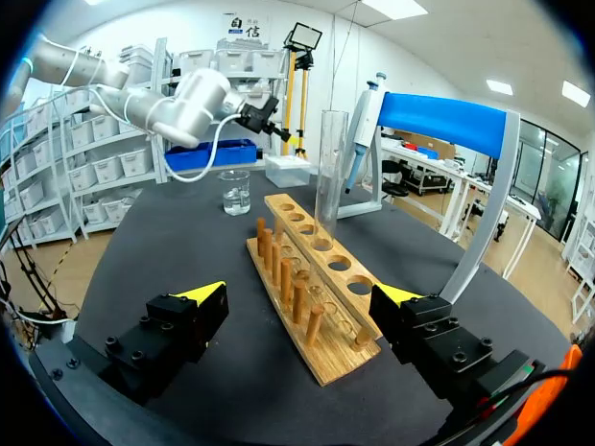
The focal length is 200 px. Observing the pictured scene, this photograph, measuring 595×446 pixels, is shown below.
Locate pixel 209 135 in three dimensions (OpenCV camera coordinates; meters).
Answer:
(-0.987, -0.965, 1.963)

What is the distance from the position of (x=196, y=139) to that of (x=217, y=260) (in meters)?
0.253

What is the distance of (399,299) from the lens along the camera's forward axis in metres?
0.080

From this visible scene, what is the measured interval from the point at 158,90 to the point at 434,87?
15.754 ft

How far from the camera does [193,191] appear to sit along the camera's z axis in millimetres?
532

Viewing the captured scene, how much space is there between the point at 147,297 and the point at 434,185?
12.440ft

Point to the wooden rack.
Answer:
(317, 278)

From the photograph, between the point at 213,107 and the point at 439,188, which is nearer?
the point at 213,107

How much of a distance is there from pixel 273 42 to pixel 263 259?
2.544 metres

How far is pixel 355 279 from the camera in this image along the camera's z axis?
161 millimetres

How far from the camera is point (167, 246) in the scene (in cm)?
30.6

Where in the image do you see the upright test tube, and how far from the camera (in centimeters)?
(328,168), 15.9 centimeters

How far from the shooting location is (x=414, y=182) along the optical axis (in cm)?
290.2

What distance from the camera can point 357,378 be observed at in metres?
0.146

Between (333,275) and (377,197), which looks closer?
(333,275)

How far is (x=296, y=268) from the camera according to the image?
0.889 ft

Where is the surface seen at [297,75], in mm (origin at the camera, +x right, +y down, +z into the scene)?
(-2, -1750, 1943)

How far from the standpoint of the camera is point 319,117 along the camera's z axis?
92.97 inches

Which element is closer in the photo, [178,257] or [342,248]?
[342,248]
